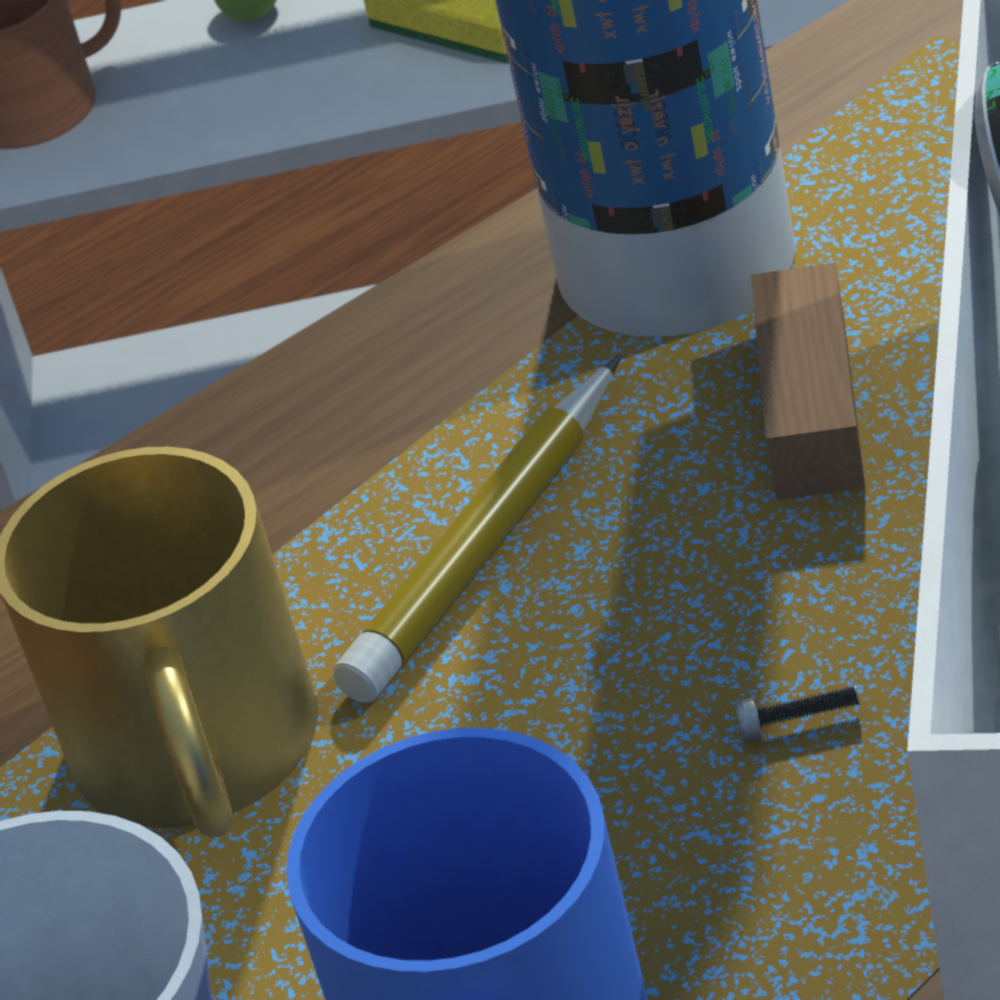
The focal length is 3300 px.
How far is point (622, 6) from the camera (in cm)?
93.6
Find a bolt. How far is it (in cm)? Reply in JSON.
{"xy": [789, 710], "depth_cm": 87.8}
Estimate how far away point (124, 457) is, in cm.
89.9
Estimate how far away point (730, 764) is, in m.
0.88
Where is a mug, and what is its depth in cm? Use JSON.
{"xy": [170, 658], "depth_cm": 84.9}
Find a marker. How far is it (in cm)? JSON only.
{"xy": [468, 542], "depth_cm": 94.2}
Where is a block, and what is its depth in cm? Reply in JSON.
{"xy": [806, 382], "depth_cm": 95.0}
